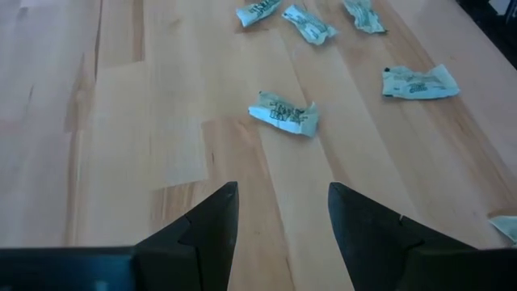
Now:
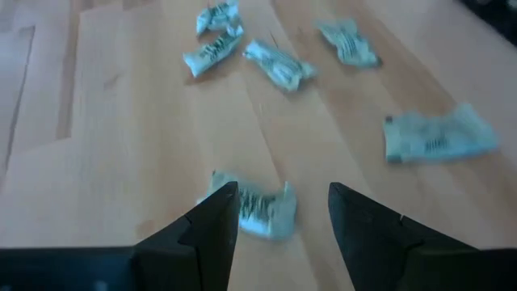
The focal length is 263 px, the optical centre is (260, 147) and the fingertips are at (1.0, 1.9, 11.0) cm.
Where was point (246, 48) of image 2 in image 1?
[285, 11]
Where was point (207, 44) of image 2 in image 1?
[255, 3]
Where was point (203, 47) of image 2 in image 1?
[251, 5]
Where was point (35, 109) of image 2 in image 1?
[112, 38]
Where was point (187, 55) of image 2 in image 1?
[239, 9]
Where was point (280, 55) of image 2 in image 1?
[312, 18]
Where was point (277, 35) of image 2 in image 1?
[308, 3]
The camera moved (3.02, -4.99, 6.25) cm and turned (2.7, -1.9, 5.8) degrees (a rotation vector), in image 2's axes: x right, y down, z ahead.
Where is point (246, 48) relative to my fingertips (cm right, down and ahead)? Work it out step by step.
Same point in image 1: (285, 11)
Lens distortion: small
Without the rotation = (285, 11) rotated by (-2.7, 1.9, -5.8) degrees = (280, 24)
Parallax in x = 280 - 246 = 34 px
Pixels from centre = 280 - 260 = 20 px
Depth = (focal length × move right - pixels from centre × move ahead) / parallax = (263 × 3.02 - 20 × 6.25) / 34 = (794.26 - 125) / 34 = 669.26 / 34 = 19.7 cm
Right of the camera = (x - centre x) × depth / focal length = (246 - 260) × 19.7 / 263 = -1.0 cm
Down from the camera = (y - centre y) × depth / focal length = (48 - 147) × 19.7 / 263 = -7.4 cm
Offset = (right, down, depth) - fingertips = (-1.0, -7.4, 19.7) - (1.0, 1.9, 11.0) = (-2.0, -9.3, 8.7) cm
Between the fingers? no
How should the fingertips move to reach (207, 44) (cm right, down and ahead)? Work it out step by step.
Same point in image 1: (255, 3)
Lens distortion: small
Without the rotation = (255, 3) rotated by (-2.7, 1.9, -5.8) degrees = (250, 20)
Parallax in x = 250 - 207 = 43 px
Pixels from centre = 250 - 260 = -10 px
Depth = (focal length × move right - pixels from centre × move ahead) / parallax = (263 × 3.02 - (-10) × 6.25) / 43 = (794.26 - (-62.5)) / 43 = 856.76 / 43 = 19.9 cm
Right of the camera = (x - centre x) × depth / focal length = (207 - 260) × 19.9 / 263 = -4.0 cm
Down from the camera = (y - centre y) × depth / focal length = (44 - 147) × 19.9 / 263 = -7.8 cm
Offset = (right, down, depth) - fingertips = (-4.0, -7.8, 19.9) - (1.0, 1.9, 11.0) = (-5.0, -9.7, 8.9) cm
Between the fingers? no
